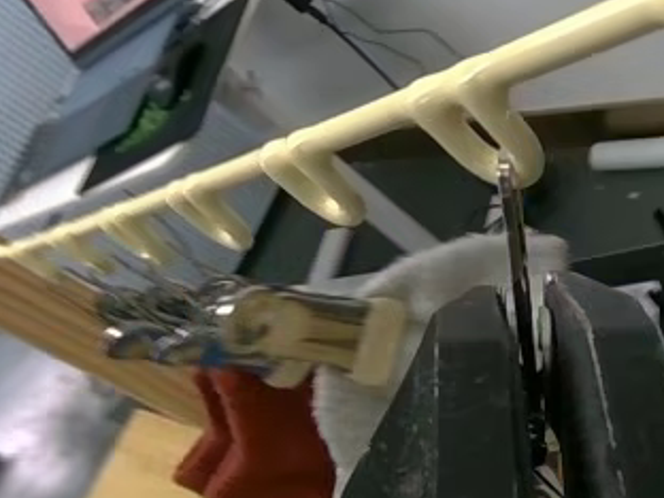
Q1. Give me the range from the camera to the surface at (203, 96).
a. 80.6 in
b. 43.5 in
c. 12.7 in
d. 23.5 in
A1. b

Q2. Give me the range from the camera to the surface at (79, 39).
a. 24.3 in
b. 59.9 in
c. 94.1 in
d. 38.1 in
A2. b

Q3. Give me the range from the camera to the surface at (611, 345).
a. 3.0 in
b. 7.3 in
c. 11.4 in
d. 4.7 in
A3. a

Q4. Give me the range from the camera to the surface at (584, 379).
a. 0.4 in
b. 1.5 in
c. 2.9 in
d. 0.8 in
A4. c

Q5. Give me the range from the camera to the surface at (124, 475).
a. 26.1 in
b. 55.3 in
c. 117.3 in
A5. a

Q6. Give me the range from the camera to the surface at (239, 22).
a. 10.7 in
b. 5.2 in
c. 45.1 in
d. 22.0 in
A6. c

